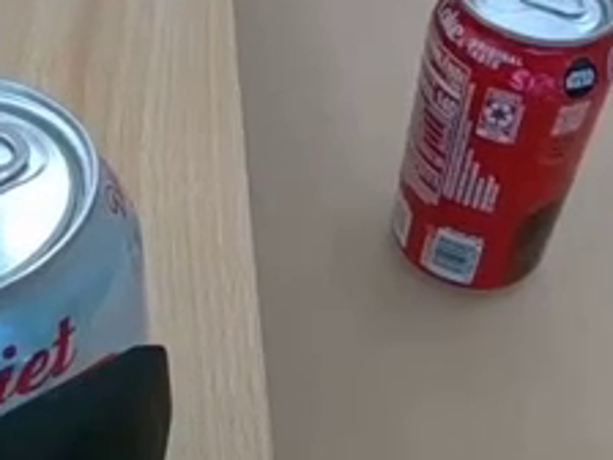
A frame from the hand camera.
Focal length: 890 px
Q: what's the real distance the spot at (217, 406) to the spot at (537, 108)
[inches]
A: about 5.4in
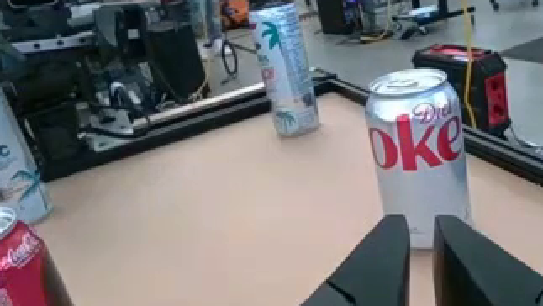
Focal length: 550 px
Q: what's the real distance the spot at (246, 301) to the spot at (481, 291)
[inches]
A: about 15.2in
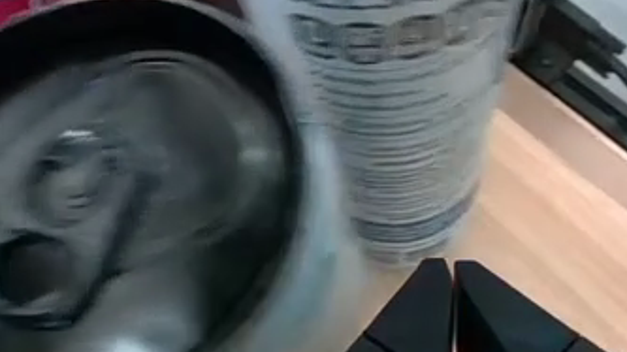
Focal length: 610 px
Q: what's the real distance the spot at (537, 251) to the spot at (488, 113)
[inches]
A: about 3.9in
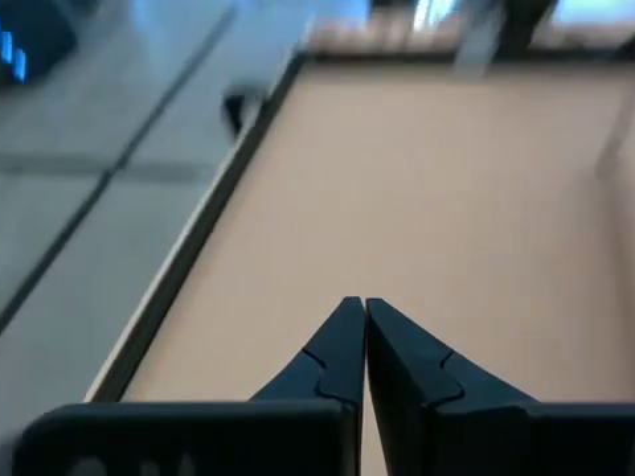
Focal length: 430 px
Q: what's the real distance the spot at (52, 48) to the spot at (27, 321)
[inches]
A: about 79.9in
